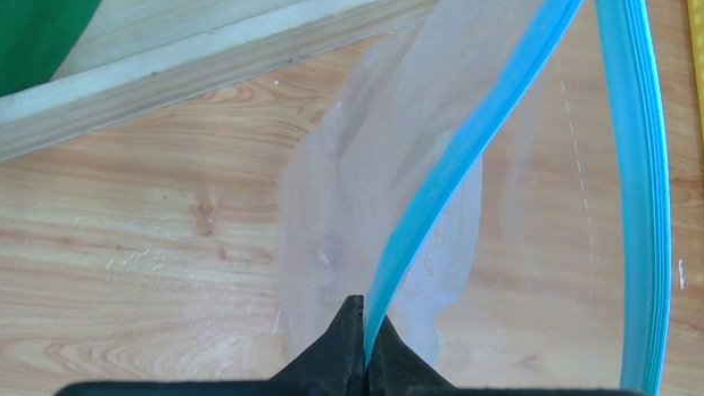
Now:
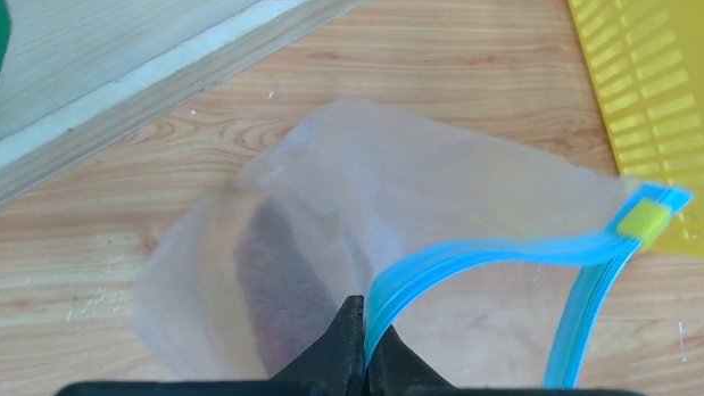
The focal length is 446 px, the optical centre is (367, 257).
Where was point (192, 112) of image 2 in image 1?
[276, 82]
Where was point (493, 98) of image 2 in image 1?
[589, 127]
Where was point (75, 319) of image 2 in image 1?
[115, 268]
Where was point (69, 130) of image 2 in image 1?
[153, 73]
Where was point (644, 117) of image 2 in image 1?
out of view
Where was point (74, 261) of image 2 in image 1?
[126, 209]
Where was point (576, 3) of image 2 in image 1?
[702, 42]
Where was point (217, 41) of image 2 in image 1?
[320, 11]
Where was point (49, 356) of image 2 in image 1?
[81, 301]
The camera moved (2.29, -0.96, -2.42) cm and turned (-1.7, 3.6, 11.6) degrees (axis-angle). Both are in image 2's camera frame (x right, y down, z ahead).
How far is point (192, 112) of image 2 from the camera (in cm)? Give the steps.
In image 1: (276, 82)
Lens distortion: small
Without the rotation = (276, 82) rotated by (1.7, -3.6, -11.6) degrees = (209, 89)
Parallax in y = 89 − 112 = -23 px
Pixels from centre = 89 − 257 = -168 px
Depth = (focal length × move down − pixels from centre × move ahead) ÷ parallax = (446 × (-0.96) − (-168) × (-2.42)) ÷ (-23) = (-428.16 − 406.56) ÷ (-23) = -834.72 ÷ (-23) = 36.3 cm
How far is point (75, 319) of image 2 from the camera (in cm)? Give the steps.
In image 1: (115, 268)
Lens distortion: small
Without the rotation = (115, 268) rotated by (1.7, -3.6, -11.6) degrees = (84, 310)
Parallax in x = 84 − 75 = 9 px, too small to triangulate
Depth ≈ 34.4 cm
